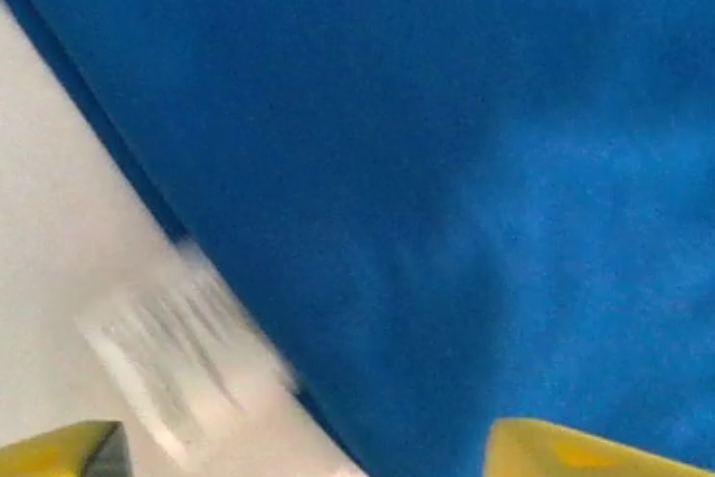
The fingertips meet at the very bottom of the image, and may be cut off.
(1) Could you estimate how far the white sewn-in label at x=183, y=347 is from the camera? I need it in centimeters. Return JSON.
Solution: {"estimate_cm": 15.3}
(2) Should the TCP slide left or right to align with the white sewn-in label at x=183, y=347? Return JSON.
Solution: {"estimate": "left"}
